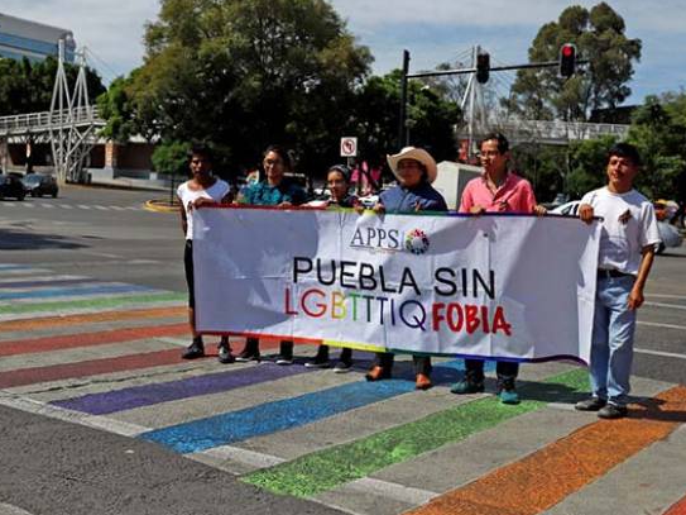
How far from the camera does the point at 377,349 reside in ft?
23.0

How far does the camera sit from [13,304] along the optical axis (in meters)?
10.6

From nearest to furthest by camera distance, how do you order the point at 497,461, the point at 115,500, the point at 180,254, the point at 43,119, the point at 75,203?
the point at 115,500
the point at 497,461
the point at 180,254
the point at 75,203
the point at 43,119

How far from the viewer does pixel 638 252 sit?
6.09 metres

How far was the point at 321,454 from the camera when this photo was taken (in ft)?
17.0

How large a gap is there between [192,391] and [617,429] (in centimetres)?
302

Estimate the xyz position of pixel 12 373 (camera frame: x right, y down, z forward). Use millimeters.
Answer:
(-2592, 910, 6973)

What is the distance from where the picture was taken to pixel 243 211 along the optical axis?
7.60m

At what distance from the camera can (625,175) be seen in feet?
19.9

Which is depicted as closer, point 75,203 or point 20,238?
point 20,238

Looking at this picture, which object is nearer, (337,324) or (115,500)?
(115,500)

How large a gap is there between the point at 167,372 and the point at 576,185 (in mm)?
60845

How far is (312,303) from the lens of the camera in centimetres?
737

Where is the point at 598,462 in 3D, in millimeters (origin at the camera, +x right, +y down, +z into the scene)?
(1482, 1189, 5175)

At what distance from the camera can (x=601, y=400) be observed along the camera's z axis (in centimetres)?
636

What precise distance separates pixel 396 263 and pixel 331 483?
8.44 ft

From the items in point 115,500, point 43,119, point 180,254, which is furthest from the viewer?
point 43,119

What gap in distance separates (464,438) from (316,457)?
101 centimetres

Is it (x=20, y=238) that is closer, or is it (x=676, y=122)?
(x=20, y=238)

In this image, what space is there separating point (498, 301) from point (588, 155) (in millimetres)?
49219

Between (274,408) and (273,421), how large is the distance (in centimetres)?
37

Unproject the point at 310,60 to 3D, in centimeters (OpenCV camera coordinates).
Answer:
(-170, -1020, 4614)

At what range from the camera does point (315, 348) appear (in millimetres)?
8624
